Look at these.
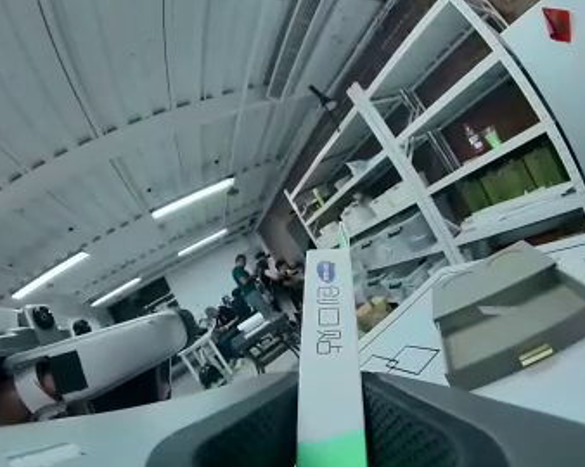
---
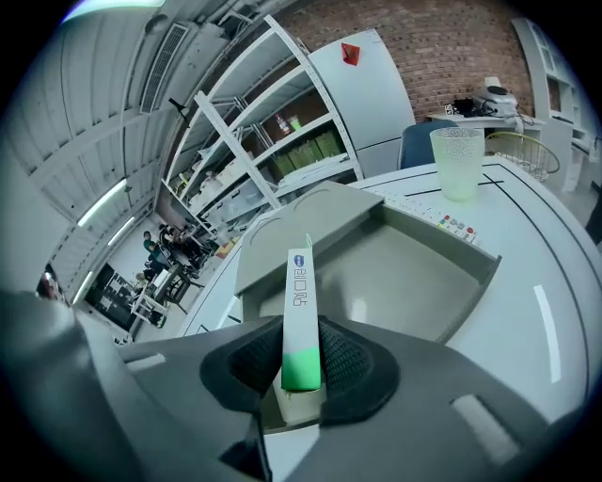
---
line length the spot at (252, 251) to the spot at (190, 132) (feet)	7
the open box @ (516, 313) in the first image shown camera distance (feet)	1
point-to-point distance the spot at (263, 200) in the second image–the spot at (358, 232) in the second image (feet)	5
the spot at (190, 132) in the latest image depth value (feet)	4
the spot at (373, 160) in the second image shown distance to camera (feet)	3
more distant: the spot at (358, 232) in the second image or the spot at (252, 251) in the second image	spot at (252, 251) in the second image
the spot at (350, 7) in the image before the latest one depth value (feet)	5
